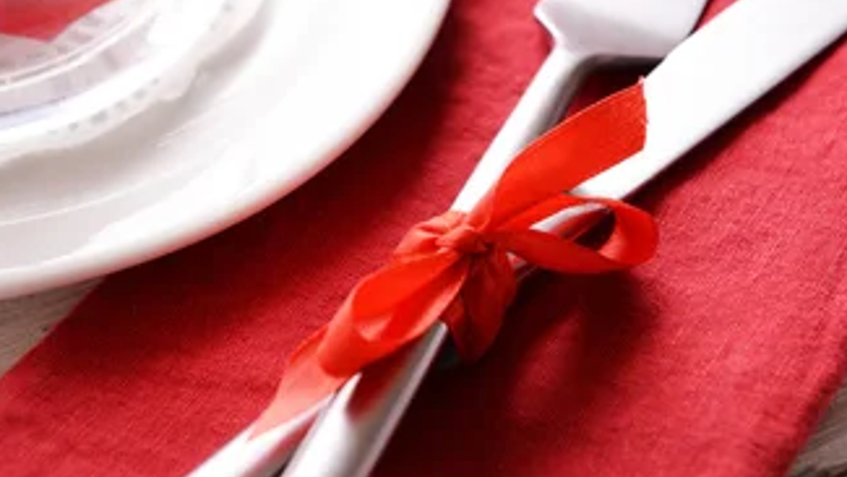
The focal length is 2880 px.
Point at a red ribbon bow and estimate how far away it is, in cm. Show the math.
Pixel: (480, 256)
Opposite edges: (261, 418), (642, 142)
Span in the image = √((642 - 261)² + (418 - 142)²) = 470 px
Actual span ≈ 6.9 cm
Distance = focal length × actual span / span in the image = 2880 × 6.9 / 470 = 42.3 cm
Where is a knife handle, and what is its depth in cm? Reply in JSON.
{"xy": [345, 441], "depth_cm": 40.2}
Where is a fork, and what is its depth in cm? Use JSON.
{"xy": [355, 433], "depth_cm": 40.3}
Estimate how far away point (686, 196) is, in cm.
45.3
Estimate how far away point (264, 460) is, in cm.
40.4
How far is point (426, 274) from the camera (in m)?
0.416
